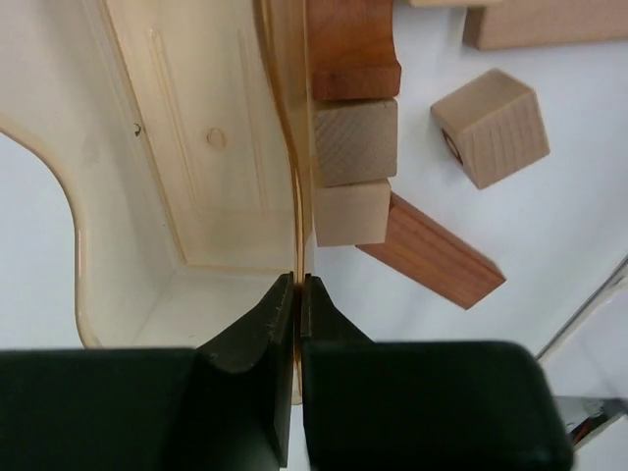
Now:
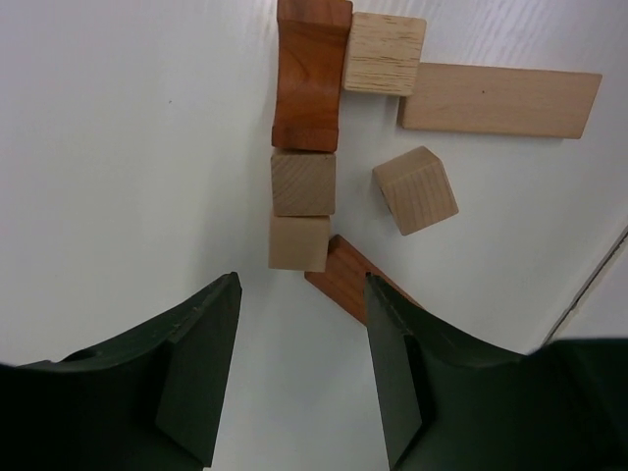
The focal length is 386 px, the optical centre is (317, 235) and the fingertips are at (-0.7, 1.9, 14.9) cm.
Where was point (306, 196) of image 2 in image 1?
[361, 158]
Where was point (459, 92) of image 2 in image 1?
out of view
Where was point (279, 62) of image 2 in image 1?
out of view
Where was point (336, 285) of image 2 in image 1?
[392, 249]
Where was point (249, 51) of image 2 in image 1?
out of view
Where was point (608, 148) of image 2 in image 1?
out of view
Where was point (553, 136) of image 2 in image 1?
out of view
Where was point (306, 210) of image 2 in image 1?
[361, 175]
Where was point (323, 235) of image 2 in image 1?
[382, 203]
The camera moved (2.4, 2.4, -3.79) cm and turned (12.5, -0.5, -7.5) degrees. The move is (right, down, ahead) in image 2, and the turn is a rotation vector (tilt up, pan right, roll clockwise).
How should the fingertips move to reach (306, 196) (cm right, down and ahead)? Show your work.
In image 1: (361, 158)
Lens distortion: small
Without the rotation = (361, 158) rotated by (-12.5, 0.5, 7.5) degrees = (368, 249)
Parallax in x = 368 - 306 = 62 px
Pixels from centre = 368 - 317 = 51 px
Depth = (focal length · move right - pixels from centre · move ahead) / parallax = (386 · 2.4 - 51 · (-3.79)) / 62 = (926.4 - (-193.29)) / 62 = 1119.69 / 62 = 18.1 cm
Right of the camera = (x - centre x) · depth / focal length = (306 - 317) · 18.1 / 386 = -0.5 cm
Down from the camera = (y - centre y) · depth / focal length = (196 - 235) · 18.1 / 386 = -1.8 cm
From the fingertips = (right, down, depth) - fingertips = (-0.5, -1.8, 18.1) - (-0.7, 1.9, 14.9) = (0.2, -3.7, 3.2) cm
Between the fingers? no
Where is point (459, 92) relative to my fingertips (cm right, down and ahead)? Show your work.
In image 1: out of view, so can't triangulate
Depth ≈ 17.8 cm
Right of the camera = (x - centre x) · depth / focal length = (459 - 317) · 17.8 / 386 = 6.5 cm
Down from the camera = (y - centre y) · depth / focal length = (92 - 235) · 17.8 / 386 = -6.6 cm
From the fingertips = (right, down, depth) - fingertips = (6.5, -6.6, 17.8) - (-0.7, 1.9, 14.9) = (7.2, -8.5, 2.9) cm
Between the fingers? no
